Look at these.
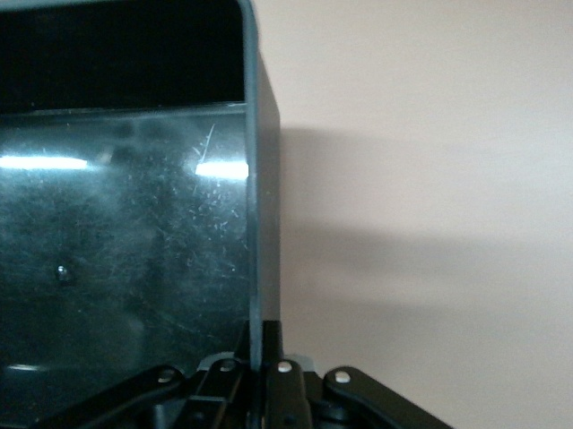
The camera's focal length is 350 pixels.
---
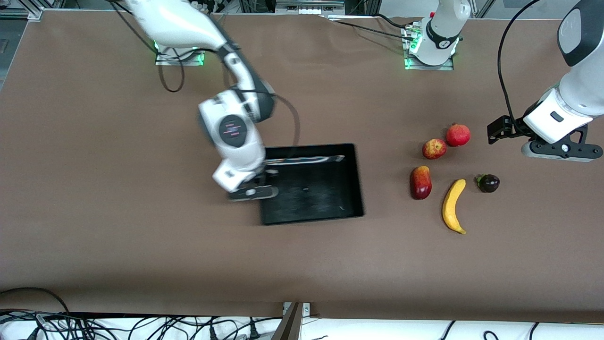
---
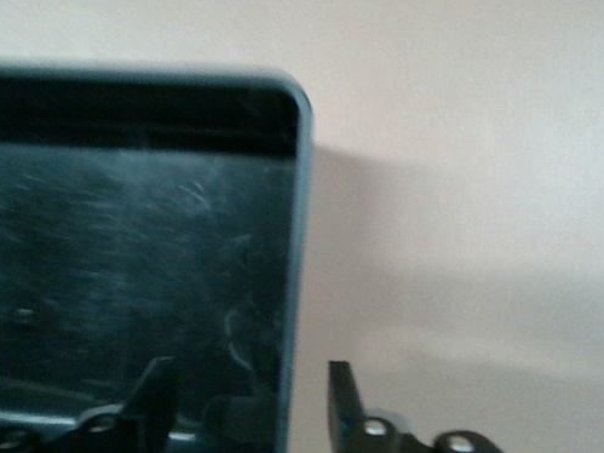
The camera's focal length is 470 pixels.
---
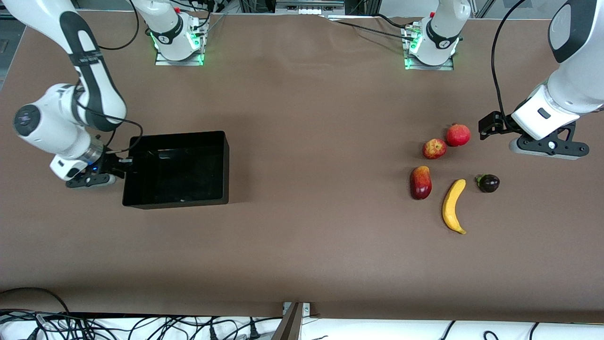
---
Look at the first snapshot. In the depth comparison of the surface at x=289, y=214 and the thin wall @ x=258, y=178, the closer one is the thin wall @ x=258, y=178.
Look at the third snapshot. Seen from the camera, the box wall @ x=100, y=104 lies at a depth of 20.0cm.
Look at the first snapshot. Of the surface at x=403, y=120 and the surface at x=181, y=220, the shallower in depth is the surface at x=181, y=220.
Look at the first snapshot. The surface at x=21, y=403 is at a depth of 24.1cm.
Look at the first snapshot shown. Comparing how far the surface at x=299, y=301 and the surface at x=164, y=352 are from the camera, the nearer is the surface at x=164, y=352.
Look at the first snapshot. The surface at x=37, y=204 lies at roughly 23.6cm from the camera.
